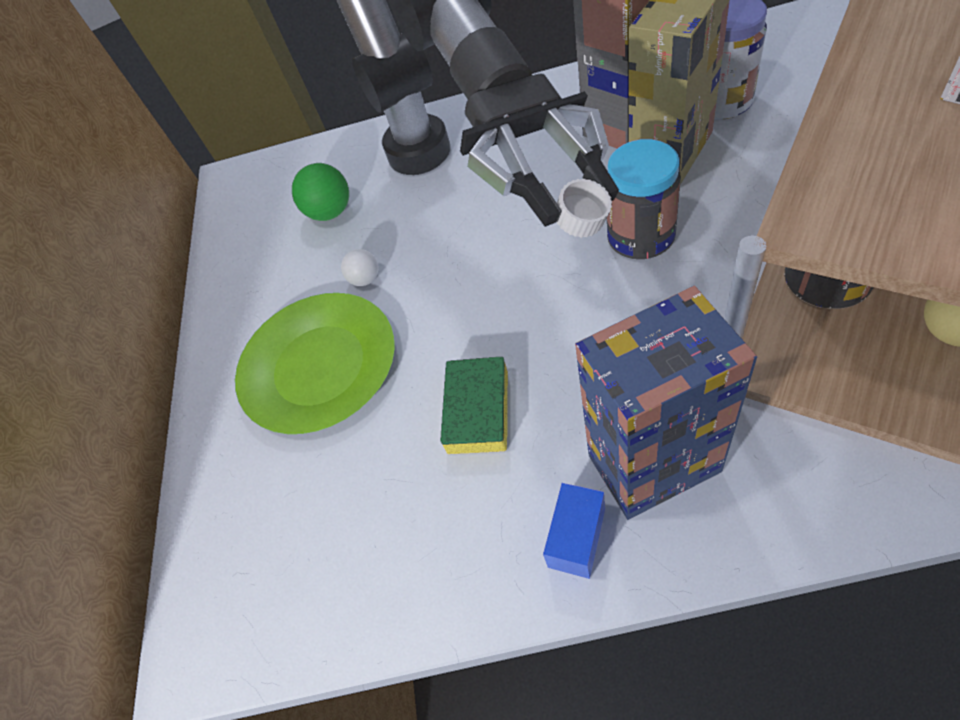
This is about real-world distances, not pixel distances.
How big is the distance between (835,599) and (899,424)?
3.191 ft

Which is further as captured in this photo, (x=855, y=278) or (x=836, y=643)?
(x=836, y=643)

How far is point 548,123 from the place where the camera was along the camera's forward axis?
50.5 cm

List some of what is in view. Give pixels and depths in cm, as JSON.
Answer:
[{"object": "cap", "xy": [583, 207], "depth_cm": 48.4}, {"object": "box", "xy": [676, 73], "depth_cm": 59.5}]

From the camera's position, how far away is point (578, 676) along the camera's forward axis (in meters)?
1.307

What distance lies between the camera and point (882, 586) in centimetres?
129.1

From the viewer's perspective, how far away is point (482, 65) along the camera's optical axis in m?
0.492

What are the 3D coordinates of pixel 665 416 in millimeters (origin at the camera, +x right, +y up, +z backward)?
(113, -34, -395)

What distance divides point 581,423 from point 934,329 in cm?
29.2

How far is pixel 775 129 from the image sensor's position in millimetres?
726

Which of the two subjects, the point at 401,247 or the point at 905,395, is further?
the point at 401,247

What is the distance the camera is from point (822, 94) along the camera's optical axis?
0.477 m

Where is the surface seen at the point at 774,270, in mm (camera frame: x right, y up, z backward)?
(277, 84, -609)

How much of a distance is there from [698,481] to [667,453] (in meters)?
0.095

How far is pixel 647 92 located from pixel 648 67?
0.088 feet

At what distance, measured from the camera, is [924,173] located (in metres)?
0.420

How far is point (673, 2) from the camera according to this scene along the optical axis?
0.591m
